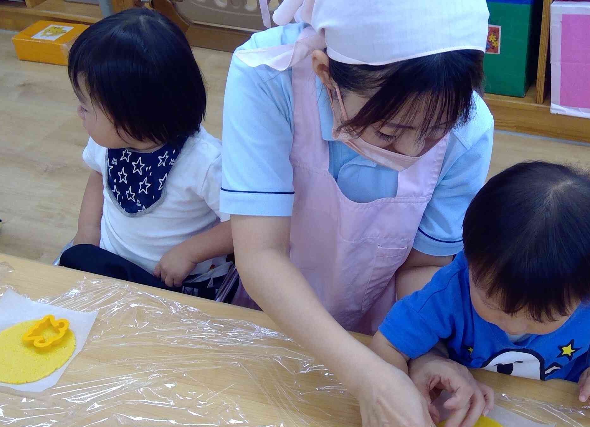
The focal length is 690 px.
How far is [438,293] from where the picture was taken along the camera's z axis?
782 mm

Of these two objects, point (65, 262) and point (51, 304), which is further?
point (65, 262)

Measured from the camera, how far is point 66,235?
202 cm

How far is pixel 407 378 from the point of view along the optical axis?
0.71m

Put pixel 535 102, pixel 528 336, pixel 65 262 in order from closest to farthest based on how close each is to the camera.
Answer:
pixel 528 336, pixel 65 262, pixel 535 102

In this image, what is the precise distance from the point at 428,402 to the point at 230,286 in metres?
0.55

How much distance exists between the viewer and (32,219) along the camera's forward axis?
2106mm

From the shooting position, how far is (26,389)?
2.59 ft

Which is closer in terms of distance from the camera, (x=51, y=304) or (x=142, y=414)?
(x=142, y=414)

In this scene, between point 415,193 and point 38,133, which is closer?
point 415,193

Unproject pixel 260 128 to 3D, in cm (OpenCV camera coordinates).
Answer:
(-4, -10, 85)

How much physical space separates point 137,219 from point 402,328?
23.3 inches

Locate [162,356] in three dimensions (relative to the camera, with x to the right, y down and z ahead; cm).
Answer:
(-15, 17, 81)

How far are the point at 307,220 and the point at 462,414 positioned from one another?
0.38 meters

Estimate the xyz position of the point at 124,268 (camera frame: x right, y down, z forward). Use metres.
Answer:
(-0.26, 0.09, 1.08)

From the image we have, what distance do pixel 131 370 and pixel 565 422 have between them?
48cm

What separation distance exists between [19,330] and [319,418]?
39 centimetres

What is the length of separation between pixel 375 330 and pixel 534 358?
1.15 ft

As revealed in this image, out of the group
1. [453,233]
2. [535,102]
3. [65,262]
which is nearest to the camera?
[453,233]

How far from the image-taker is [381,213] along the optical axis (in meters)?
0.90

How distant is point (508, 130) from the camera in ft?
7.39

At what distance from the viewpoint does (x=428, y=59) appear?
649mm

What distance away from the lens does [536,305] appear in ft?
2.13
